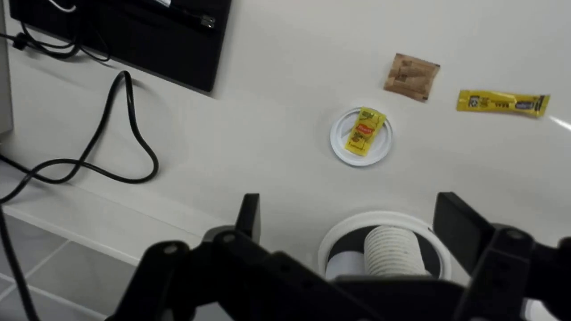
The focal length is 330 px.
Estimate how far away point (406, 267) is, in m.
0.472
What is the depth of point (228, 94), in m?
0.510
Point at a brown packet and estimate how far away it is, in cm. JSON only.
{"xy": [413, 72], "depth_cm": 44.4}
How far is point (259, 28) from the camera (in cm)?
45.9
